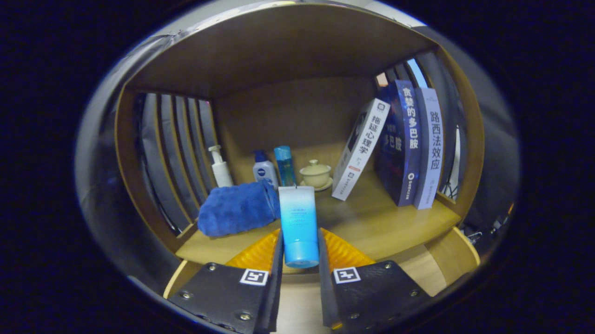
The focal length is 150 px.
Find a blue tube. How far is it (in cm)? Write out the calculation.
Pixel: (298, 224)
Opposite edges: (281, 228), (316, 225)
Span in the image = √((316 - 281)² + (228 - 225)²) = 35 px
Real span ≈ 3.2 cm
Depth = focal length × real span / span in the image = 150 × 3.2 / 35 = 13.7 cm
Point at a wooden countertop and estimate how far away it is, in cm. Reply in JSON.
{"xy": [385, 223], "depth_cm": 22.0}
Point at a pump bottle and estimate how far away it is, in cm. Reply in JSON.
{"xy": [219, 167], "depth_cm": 36.7}
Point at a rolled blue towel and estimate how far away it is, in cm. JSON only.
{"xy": [237, 208], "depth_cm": 24.5}
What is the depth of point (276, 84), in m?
0.378
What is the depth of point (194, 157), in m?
0.297
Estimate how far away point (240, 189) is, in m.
0.305
